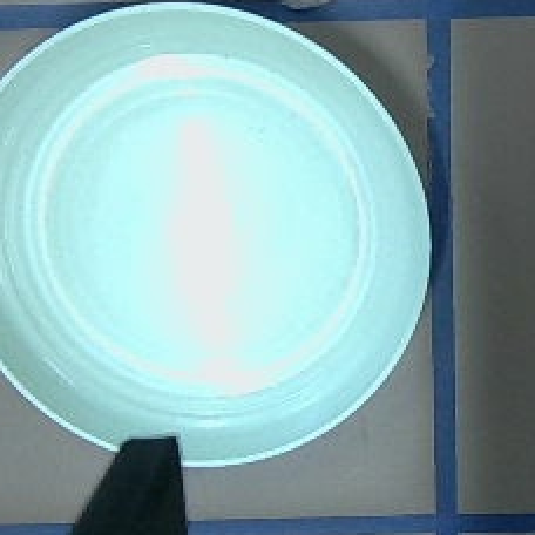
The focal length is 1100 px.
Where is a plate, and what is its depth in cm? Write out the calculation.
Position in the image: (191, 212)
Opposite edges: (188, 5), (188, 463)
Apparent size = 463 - 5 = 458 px
Actual size ≈ 19.6 cm
Distance = focal length * actual size / apparent size = 1100 * 19.6 / 458 = 47.1 cm
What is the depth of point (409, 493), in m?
0.502
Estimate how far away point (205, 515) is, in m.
0.505
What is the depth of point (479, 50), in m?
0.455
